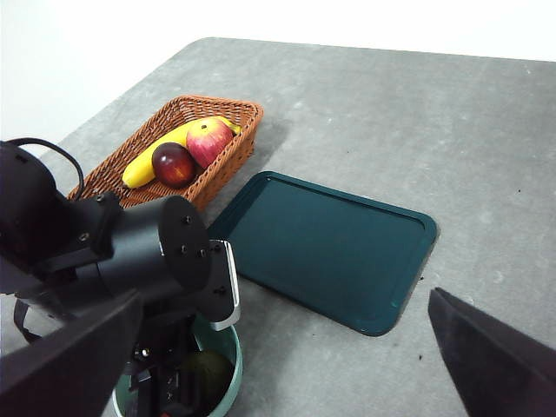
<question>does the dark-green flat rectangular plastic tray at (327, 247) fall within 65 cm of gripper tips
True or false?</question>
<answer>true</answer>
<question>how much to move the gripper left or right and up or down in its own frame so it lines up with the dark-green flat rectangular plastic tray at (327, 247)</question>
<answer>right by 5.0 cm and down by 14.1 cm</answer>
